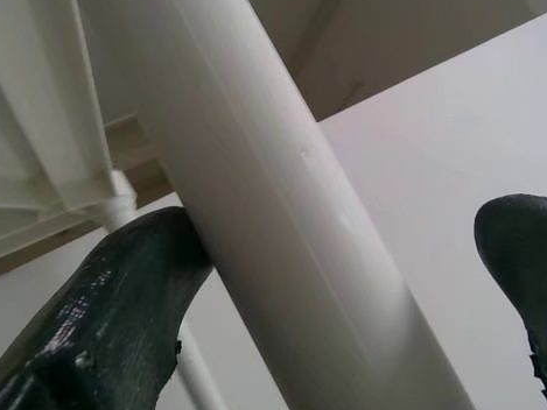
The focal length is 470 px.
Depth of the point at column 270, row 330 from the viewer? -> around 83 mm
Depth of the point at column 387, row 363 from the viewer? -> around 76 mm
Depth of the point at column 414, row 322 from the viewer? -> around 81 mm
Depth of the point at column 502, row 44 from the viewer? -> around 798 mm
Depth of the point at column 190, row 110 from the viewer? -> around 81 mm
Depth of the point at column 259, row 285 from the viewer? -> around 82 mm
